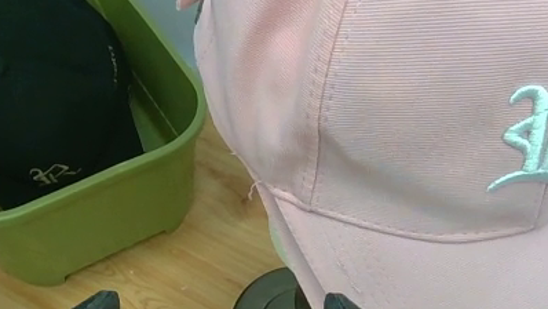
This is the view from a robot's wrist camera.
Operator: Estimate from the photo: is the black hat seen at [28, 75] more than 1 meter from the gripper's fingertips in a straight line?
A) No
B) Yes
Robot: A)
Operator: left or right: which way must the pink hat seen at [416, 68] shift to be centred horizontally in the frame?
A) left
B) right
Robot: A)
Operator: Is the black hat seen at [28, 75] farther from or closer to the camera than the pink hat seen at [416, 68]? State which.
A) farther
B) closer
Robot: A)
